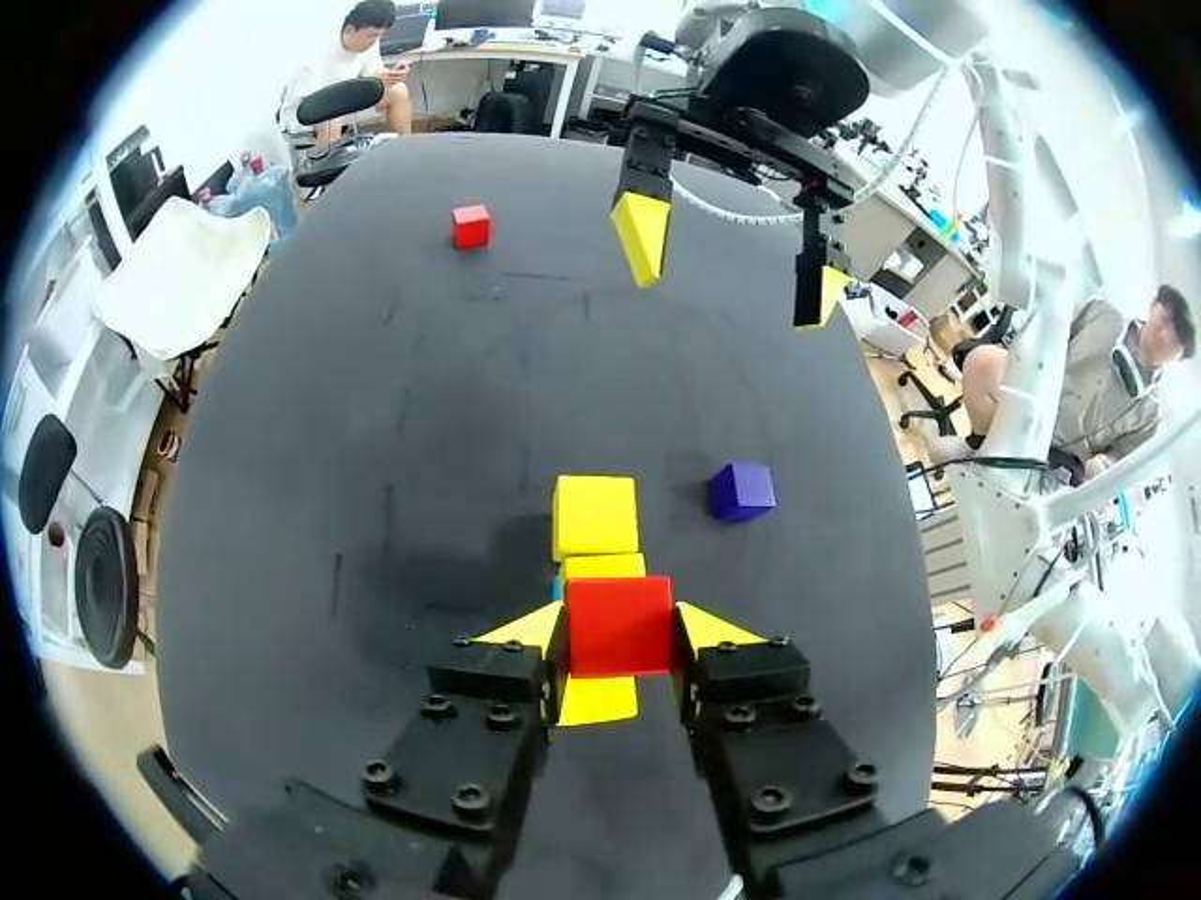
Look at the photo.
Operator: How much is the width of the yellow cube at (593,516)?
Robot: ~0.033 m
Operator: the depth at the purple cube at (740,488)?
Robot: ~0.244 m
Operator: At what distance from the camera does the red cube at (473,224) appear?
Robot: ~0.293 m
